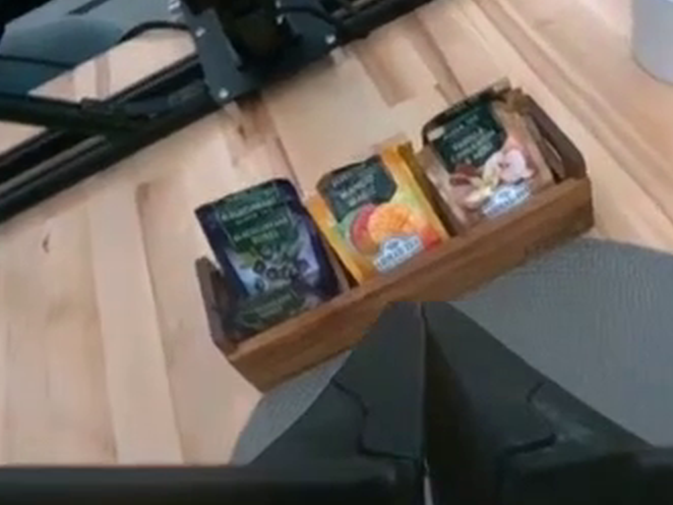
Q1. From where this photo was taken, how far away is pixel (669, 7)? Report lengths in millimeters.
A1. 413 mm

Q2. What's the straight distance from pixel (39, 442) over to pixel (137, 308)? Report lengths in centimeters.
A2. 11.4 cm

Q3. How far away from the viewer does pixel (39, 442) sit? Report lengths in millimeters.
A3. 479 mm

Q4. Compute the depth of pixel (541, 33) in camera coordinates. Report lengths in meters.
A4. 0.531 m

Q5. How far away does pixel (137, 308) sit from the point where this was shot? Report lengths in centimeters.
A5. 51.5 cm

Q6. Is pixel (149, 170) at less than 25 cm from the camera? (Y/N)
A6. N

